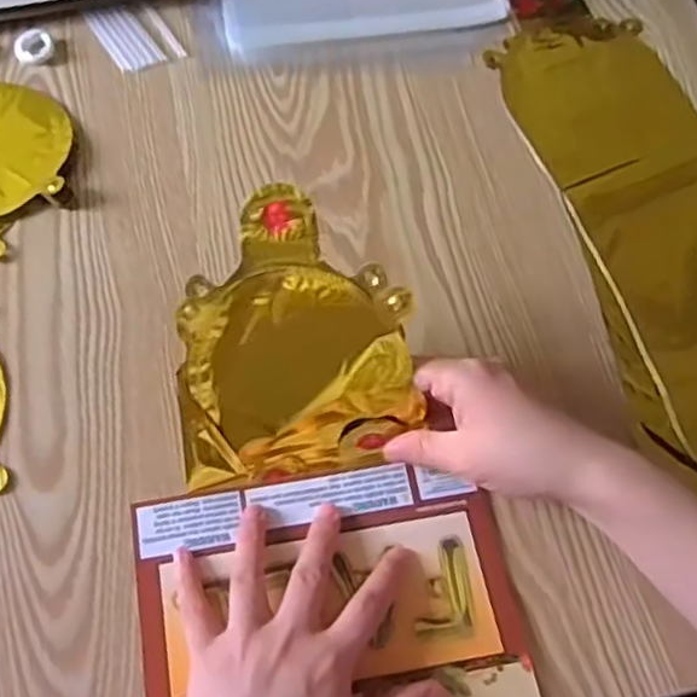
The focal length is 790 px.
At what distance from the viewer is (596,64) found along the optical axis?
58.6 cm

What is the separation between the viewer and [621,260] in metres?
0.517

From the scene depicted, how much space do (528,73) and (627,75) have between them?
0.241 ft

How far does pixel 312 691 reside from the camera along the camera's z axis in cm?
36.2

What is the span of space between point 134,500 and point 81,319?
0.392 ft

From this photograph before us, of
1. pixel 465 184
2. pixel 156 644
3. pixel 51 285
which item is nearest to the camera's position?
pixel 156 644

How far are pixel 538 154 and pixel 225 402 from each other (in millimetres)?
282

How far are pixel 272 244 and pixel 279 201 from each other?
23mm

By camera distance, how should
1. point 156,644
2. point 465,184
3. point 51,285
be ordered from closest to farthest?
1. point 156,644
2. point 51,285
3. point 465,184

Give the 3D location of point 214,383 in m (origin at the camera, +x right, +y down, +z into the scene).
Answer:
(-0.074, 0.019, 0.424)

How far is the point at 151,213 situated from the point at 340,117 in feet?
0.488

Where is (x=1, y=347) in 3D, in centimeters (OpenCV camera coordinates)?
(-20.9, -0.1, 45.8)

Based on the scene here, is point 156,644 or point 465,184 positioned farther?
point 465,184

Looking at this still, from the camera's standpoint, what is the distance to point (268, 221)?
400mm

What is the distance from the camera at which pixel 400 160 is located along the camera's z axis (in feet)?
1.768

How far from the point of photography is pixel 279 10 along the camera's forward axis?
58.2 cm

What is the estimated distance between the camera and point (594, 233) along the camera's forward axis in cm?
52.2

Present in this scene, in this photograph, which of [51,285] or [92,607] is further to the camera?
[51,285]

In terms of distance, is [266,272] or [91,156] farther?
[91,156]

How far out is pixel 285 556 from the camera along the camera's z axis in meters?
0.419

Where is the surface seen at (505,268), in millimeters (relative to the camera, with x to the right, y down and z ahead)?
(99, -51, 509)

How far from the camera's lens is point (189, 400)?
1.398 feet

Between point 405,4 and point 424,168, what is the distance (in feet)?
0.493
